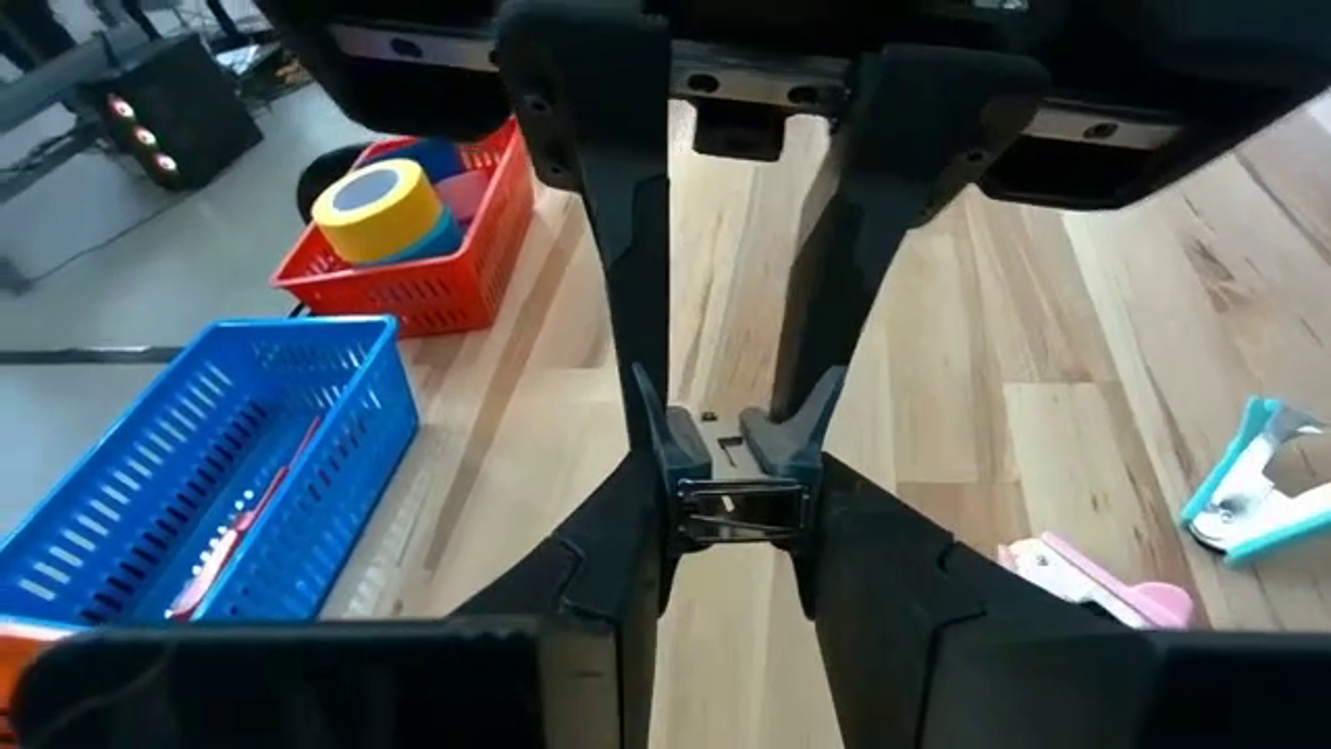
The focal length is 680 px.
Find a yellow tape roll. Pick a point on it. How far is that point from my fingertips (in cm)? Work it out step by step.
Where the fingertips would meet: pixel (732, 499), depth ≈ 11.0 cm
Yellow tape roll: pixel (381, 209), depth ≈ 33.8 cm
Forward = object depth - fingertip depth = 33.8 - 11.0 = 22.8 cm
Right of the fingertips ≈ -15.5 cm
Down from the fingertips ≈ -10.6 cm
Straight-line distance = sqrt(forward^2 + right^2 + down^2) = sqrt(22.8^2 + (-15.5)^2 + (-10.6)^2) = 29.5 cm
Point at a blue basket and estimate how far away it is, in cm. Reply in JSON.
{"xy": [98, 554], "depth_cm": 27.6}
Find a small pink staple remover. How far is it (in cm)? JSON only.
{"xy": [1149, 604], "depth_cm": 18.8}
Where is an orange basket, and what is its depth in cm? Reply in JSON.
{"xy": [441, 292], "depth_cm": 35.0}
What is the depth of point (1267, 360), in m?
0.26
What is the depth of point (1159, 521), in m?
0.23
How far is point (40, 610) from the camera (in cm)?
25.6
